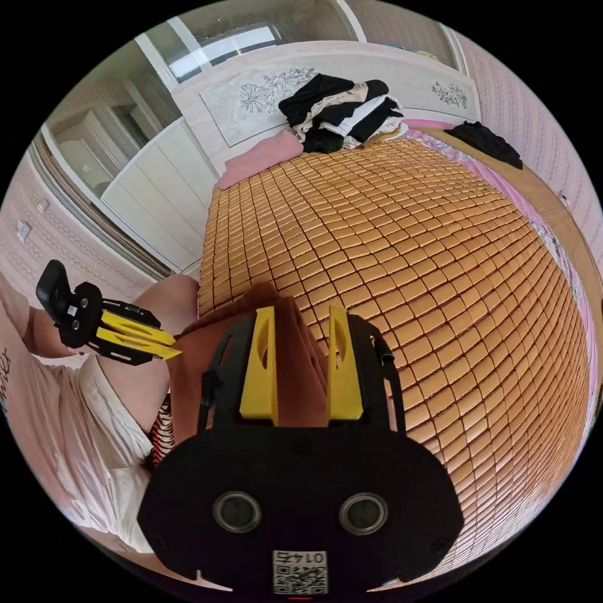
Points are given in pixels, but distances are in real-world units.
- distance between the spot at (393, 176) and the spot at (201, 306): 0.565 m
- Euclidean the spot at (209, 295)–the spot at (426, 185): 0.583 m
- nearer of the spot at (371, 272) and the spot at (426, 185): The spot at (371, 272)
- farther from lens, the spot at (403, 384) or the spot at (201, 306): The spot at (201, 306)
- distance camera to the spot at (209, 295): 0.327 m
